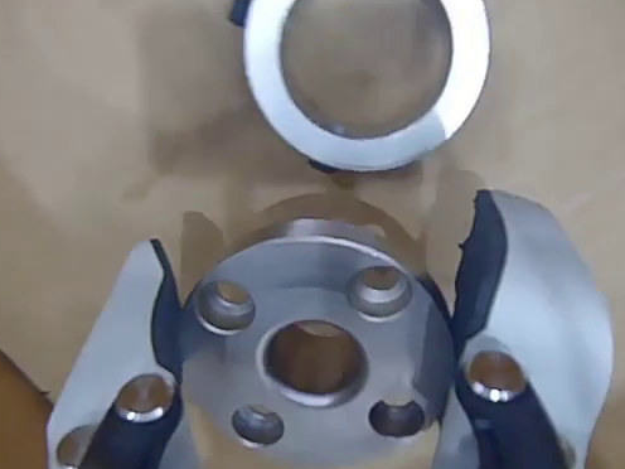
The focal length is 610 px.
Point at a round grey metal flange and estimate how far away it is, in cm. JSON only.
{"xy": [318, 347], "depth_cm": 12.0}
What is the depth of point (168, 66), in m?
0.137
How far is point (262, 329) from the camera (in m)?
0.108
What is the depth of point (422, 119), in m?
0.123
